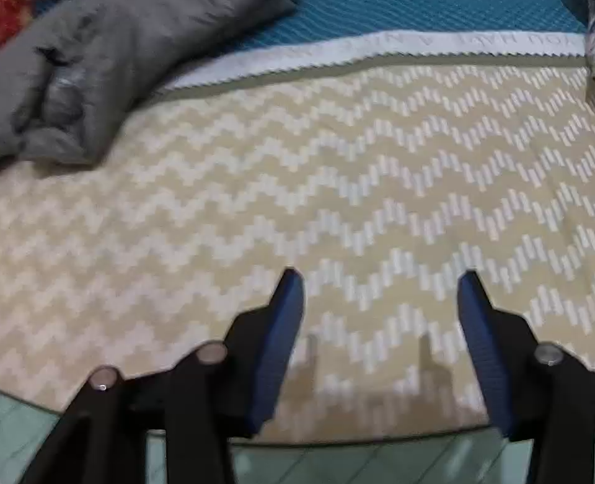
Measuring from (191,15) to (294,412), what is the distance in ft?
1.093

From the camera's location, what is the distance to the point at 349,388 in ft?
0.605

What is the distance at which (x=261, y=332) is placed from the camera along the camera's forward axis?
0.283 ft

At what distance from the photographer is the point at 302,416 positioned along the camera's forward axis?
183 millimetres

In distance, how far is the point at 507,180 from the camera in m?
0.221

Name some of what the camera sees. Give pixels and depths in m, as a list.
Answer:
- bed (374,183): 0.239 m

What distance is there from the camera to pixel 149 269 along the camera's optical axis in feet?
0.813

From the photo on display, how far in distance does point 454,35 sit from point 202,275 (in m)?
0.308

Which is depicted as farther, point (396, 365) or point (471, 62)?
point (471, 62)

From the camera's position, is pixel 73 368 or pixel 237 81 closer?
pixel 73 368

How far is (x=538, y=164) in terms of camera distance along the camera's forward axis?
0.222 m

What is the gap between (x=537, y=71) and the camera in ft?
0.872

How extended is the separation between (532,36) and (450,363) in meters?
0.330

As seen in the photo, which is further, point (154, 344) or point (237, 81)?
point (237, 81)

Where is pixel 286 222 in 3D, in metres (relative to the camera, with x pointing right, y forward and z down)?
(-0.007, 0.242, -0.012)

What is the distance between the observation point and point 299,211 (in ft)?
0.800

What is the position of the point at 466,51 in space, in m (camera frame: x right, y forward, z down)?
(0.148, 0.292, -0.172)

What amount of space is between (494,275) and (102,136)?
0.320m
